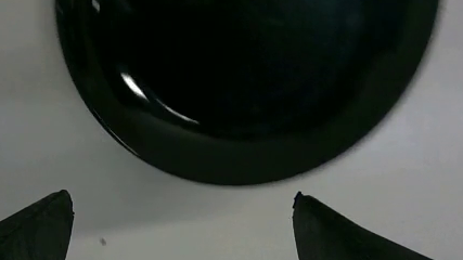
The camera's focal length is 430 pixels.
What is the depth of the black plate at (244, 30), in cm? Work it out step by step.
Actual span ≈ 14.9 cm
Opposite edges: (60, 37), (429, 37)
Span in the image = 429 - 60 = 369 px
Depth = focal length × actual span / span in the image = 430 × 14.9 / 369 = 17.4 cm
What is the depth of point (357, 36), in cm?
17.5
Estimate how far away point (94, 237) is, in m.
0.222
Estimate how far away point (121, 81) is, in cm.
17.7
